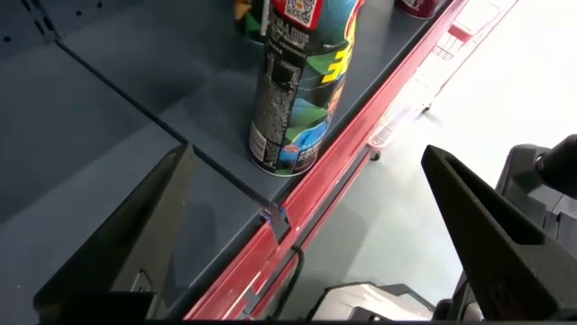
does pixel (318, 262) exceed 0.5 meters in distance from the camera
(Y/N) Y
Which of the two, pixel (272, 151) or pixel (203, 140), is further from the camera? Pixel (203, 140)
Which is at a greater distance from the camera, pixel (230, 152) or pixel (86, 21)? Pixel (86, 21)
